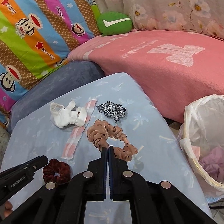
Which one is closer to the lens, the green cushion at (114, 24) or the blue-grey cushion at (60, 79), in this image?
the blue-grey cushion
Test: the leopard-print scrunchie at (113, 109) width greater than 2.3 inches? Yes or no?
no
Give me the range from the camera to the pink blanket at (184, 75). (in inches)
approx. 11.7 inches
